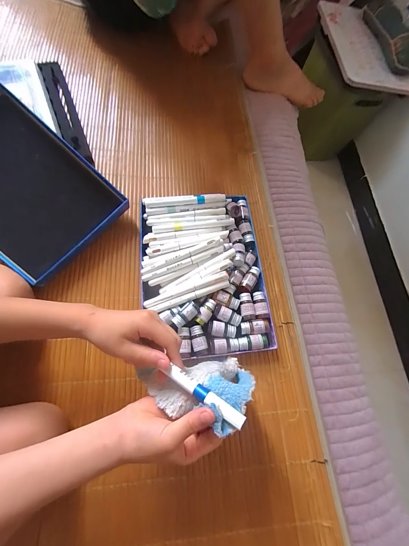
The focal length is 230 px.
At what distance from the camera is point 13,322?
0.772 feet

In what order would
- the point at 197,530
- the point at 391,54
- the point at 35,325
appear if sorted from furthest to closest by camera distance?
the point at 391,54
the point at 197,530
the point at 35,325

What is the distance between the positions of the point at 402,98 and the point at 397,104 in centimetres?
3.0

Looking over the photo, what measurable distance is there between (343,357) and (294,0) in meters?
1.599

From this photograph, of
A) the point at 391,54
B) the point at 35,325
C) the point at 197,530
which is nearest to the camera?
the point at 35,325

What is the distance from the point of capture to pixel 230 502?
0.295 meters

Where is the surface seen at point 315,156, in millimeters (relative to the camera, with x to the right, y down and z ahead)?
(543, -567, 1143)

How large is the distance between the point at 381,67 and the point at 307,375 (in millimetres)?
1027

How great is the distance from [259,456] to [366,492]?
0.467 ft

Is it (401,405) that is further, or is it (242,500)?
(401,405)

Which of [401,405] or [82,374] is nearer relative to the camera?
[82,374]

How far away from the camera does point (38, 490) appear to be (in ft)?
0.645

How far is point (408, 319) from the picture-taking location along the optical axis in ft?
3.057

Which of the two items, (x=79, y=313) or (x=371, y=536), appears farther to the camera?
(x=371, y=536)

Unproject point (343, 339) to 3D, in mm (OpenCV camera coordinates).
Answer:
(226, 108, 382)

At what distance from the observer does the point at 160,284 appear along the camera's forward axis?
370mm

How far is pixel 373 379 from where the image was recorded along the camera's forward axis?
33.75 inches

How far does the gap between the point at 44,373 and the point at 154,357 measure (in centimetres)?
21.5

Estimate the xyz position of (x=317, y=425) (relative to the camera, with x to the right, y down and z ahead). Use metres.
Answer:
(0.155, 0.210, 0.322)

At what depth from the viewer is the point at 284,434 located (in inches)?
12.64

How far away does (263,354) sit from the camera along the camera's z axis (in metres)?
0.357

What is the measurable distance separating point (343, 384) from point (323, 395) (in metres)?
0.038

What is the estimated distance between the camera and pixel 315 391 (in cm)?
34.4
